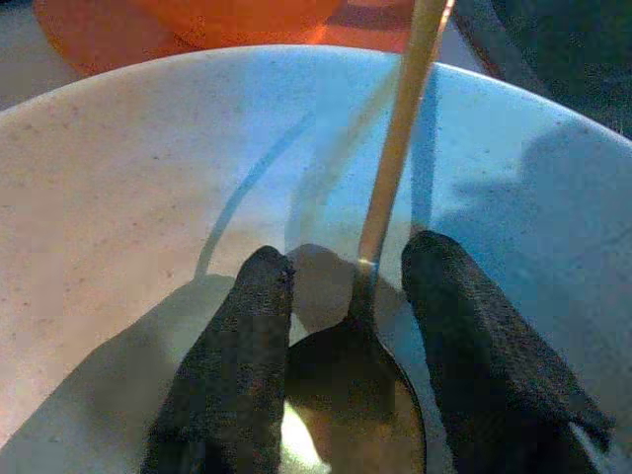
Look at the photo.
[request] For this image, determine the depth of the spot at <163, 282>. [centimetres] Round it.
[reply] That's 11 centimetres.
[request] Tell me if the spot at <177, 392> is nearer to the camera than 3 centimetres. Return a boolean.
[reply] false
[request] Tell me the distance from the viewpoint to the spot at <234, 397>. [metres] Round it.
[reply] 0.06 metres or so.
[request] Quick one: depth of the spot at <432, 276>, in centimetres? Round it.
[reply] Estimated at 9 centimetres.
